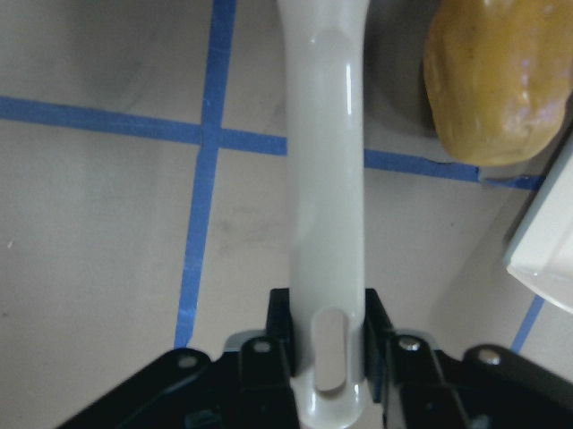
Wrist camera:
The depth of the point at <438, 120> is 193 mm.
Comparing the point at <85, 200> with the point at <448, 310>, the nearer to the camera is the point at <85, 200>.
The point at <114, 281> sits 223 mm from the camera.
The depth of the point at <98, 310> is 227 mm.
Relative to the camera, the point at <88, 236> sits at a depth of 210 mm.
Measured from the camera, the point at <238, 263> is 233 mm away.
